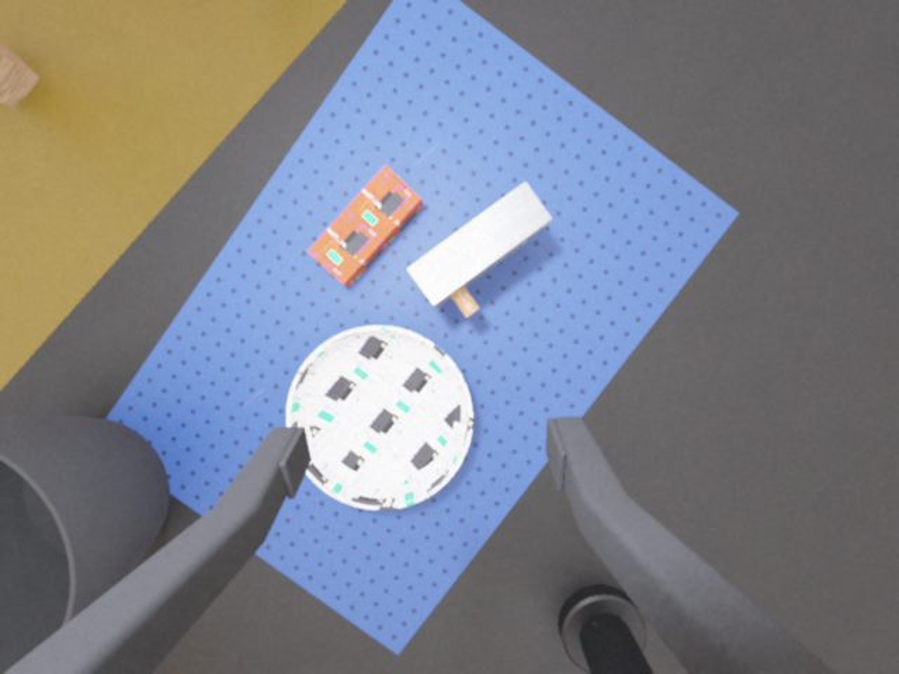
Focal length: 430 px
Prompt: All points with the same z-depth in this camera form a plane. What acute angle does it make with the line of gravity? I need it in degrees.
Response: 86°

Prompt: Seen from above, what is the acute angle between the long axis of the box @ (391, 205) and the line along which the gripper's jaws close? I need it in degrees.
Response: 44°

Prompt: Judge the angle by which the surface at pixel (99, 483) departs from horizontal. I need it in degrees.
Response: 82°

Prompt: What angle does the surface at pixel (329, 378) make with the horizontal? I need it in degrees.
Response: 37°

